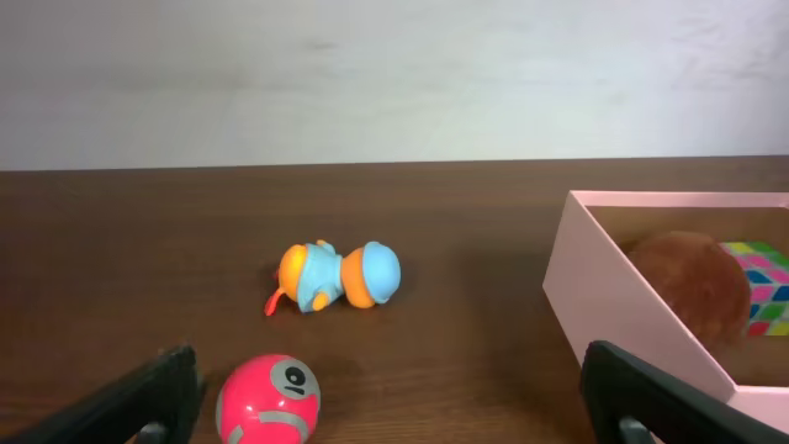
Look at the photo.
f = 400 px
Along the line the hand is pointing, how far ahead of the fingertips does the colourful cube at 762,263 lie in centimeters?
Approximately 20.6 centimeters.
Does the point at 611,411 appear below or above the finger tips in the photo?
The point at 611,411 appears below the finger tips in the photo.
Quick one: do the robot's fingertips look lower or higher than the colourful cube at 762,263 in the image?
In the image, the robot's fingertips appear lower than the colourful cube at 762,263.
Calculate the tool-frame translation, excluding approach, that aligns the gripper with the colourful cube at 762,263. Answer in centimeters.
Shift 30.0 centimeters to the right and 10.0 centimeters down.
